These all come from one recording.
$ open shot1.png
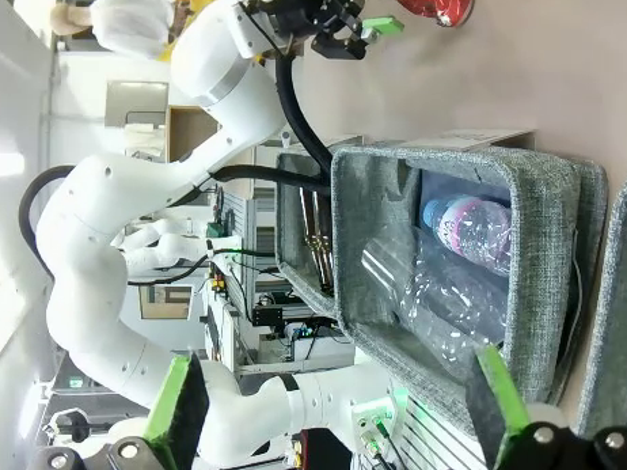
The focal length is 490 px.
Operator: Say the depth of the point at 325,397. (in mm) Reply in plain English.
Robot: Approximately 904 mm.
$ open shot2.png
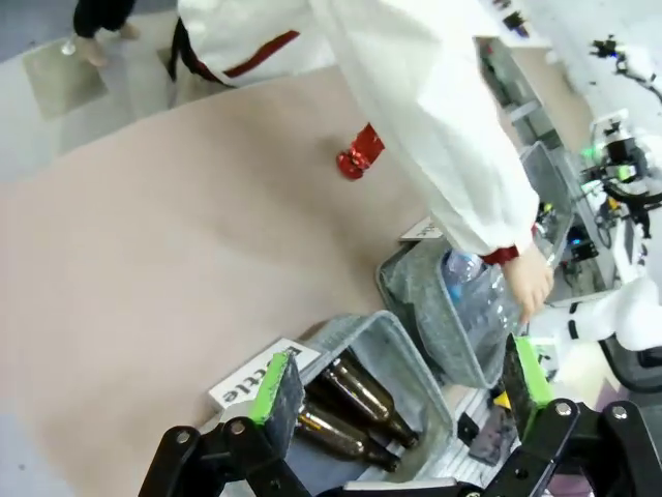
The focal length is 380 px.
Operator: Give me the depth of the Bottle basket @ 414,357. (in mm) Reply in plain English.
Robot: Looks like 453 mm.
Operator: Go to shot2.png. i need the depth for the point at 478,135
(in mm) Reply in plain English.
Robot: About 309 mm.
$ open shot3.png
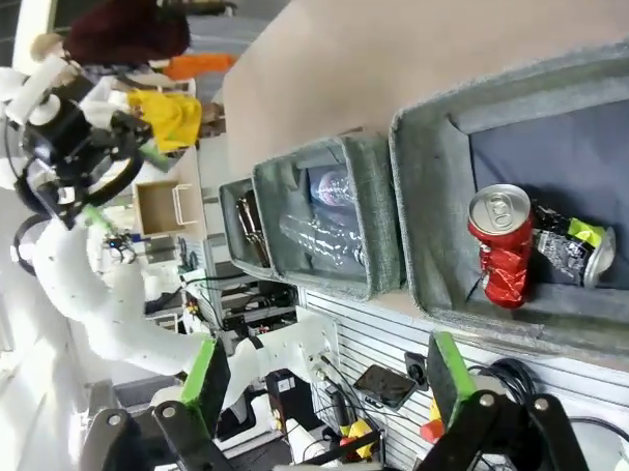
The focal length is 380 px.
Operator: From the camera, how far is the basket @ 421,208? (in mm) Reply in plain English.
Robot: Roughly 400 mm from the viewpoint.
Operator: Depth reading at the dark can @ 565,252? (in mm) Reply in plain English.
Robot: I'd say 272 mm.
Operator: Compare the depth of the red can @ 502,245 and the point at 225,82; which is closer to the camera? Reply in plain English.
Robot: The red can @ 502,245, I think.
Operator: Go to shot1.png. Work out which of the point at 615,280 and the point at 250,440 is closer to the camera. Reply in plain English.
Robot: The point at 615,280 is closer to the camera.
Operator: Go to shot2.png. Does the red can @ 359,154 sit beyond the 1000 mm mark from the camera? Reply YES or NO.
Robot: NO
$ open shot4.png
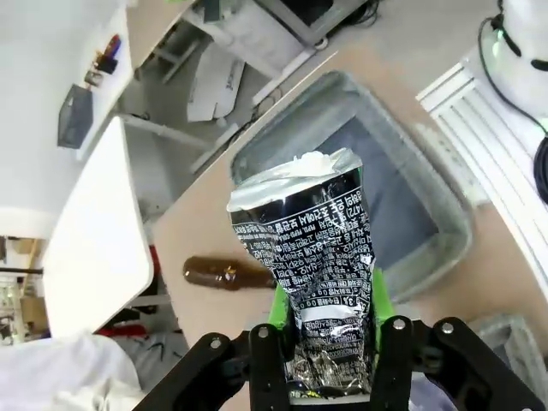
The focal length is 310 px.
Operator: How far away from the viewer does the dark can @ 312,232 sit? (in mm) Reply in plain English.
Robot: Depth: 103 mm.
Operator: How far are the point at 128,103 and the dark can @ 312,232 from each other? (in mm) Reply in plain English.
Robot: About 2969 mm, straight-line.
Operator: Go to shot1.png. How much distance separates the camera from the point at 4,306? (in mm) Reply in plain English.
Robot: I'd estimate 3466 mm.
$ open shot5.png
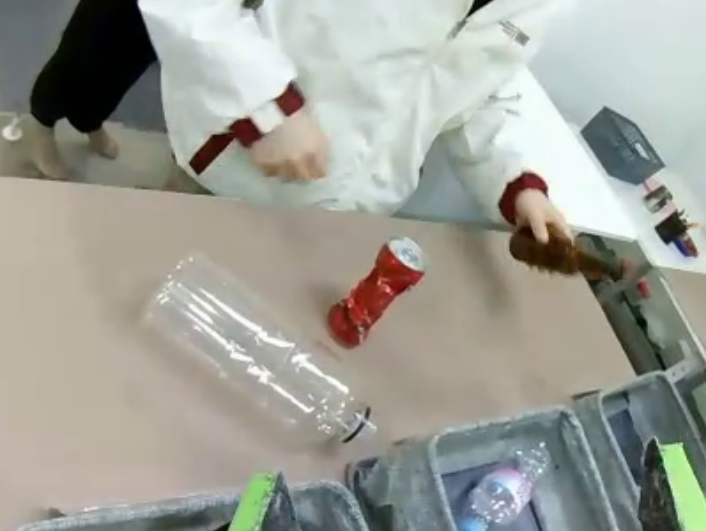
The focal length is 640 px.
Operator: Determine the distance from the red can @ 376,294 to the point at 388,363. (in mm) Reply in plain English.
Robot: Looks like 105 mm.
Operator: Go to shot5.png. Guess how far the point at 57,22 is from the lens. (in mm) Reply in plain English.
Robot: Around 2013 mm.
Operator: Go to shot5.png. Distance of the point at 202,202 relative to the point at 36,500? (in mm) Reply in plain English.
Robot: My estimate is 380 mm.
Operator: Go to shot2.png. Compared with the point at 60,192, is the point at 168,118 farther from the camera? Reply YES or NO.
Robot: YES
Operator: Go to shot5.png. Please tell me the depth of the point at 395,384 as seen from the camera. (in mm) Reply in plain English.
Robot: The camera is 703 mm from the point at 395,384.
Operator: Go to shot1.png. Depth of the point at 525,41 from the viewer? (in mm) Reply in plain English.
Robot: I'd say 387 mm.
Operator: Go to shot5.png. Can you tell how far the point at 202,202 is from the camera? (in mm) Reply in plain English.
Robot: About 695 mm from the camera.
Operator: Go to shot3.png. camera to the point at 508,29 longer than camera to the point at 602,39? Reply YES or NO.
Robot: YES
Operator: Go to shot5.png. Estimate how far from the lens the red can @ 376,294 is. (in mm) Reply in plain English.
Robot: That's 654 mm.
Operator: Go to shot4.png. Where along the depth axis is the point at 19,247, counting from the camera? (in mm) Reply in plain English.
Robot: About 1803 mm from the camera.
